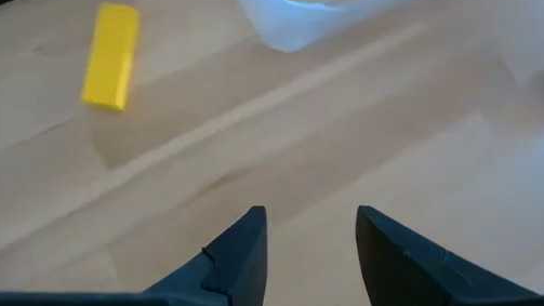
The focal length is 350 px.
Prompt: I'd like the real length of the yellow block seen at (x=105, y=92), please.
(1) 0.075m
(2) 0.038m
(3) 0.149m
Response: 1

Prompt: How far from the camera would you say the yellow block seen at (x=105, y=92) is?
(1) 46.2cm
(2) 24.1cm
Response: 2

